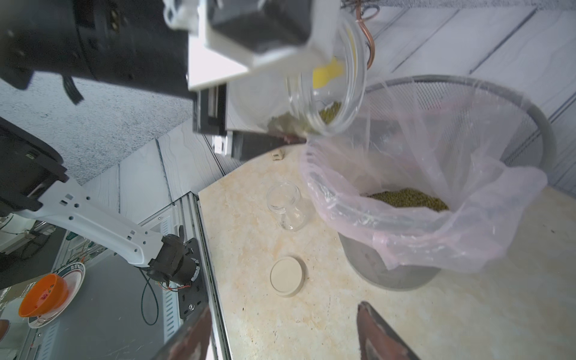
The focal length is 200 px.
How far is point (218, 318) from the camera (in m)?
0.450
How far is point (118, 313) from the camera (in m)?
0.519
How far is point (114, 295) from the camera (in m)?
0.556
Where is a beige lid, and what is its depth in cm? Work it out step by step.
Pixel: (286, 275)
Edge pixels: (270, 282), (302, 271)
Apparent size = √((302 - 270)² + (282 - 271)²) = 34 px
True size ≈ 7.6 cm
Distance = focal length × true size / apparent size = 200 × 7.6 / 34 = 44.7 cm
